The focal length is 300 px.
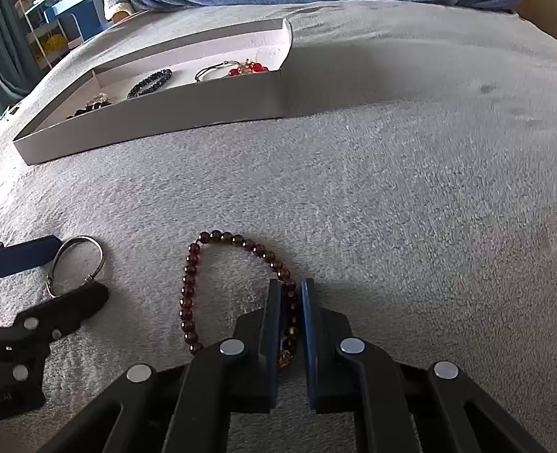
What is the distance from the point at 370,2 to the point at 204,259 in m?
0.700

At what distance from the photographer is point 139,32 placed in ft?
2.020

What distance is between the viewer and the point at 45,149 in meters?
0.222

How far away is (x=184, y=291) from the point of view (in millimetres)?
125

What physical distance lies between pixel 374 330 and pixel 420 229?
0.178 ft

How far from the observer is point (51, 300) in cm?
10.4

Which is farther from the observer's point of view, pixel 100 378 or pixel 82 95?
pixel 82 95

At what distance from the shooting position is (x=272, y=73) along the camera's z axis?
17.8 cm

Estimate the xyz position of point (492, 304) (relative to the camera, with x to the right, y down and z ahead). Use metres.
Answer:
(0.089, 0.033, 0.098)

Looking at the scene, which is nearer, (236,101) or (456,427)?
(456,427)

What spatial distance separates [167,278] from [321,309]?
75 millimetres

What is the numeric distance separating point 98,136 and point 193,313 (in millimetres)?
191

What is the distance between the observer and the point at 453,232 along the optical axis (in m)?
0.124

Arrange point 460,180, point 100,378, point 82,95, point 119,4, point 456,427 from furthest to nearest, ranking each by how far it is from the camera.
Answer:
point 119,4 > point 82,95 > point 460,180 > point 100,378 > point 456,427

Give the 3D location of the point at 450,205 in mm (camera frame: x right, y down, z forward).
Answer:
(88, -10, 135)

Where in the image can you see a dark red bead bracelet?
(190,283)

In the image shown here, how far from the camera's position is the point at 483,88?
0.699ft

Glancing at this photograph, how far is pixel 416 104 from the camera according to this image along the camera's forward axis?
0.200m
